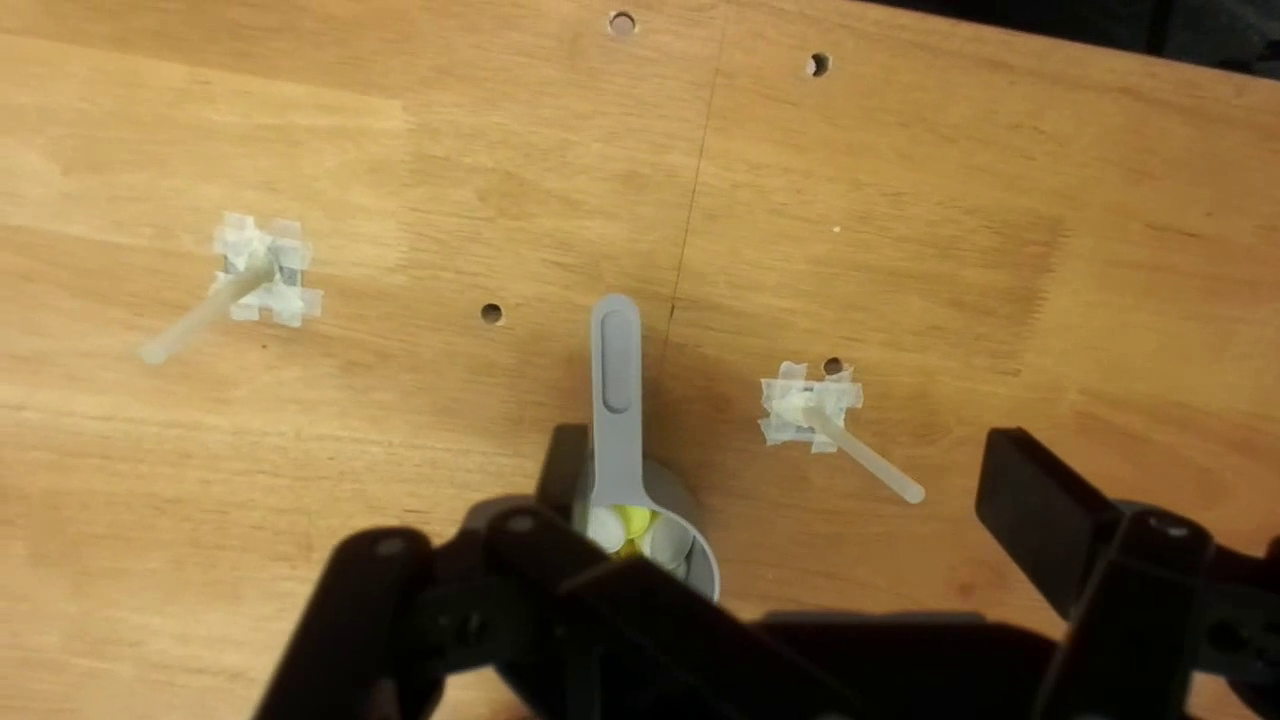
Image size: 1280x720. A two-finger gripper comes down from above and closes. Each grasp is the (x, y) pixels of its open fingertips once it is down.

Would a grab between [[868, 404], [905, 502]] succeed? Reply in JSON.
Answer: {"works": true}

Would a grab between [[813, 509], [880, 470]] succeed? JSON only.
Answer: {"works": false, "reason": "finger_hits_object"}

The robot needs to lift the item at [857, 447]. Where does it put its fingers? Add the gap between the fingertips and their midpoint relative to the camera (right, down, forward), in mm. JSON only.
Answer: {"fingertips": [[835, 469], [923, 470]], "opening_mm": 35, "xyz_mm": [93, 42, 288]}

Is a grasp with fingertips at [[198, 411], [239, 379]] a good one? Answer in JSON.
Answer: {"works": false, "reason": "misses"}

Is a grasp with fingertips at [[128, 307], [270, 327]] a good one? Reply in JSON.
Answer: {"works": true}

